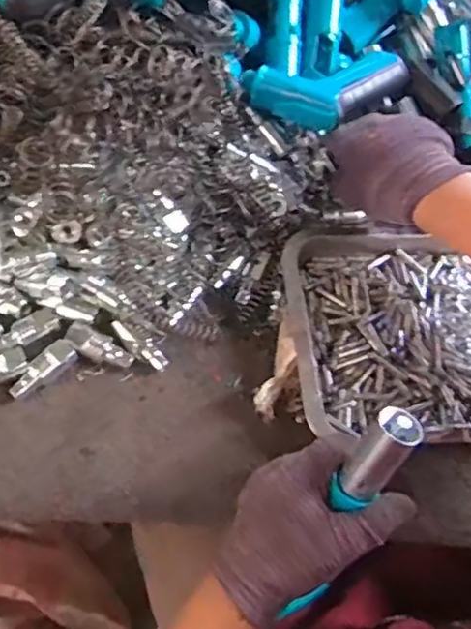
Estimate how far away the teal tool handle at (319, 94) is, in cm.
54.0
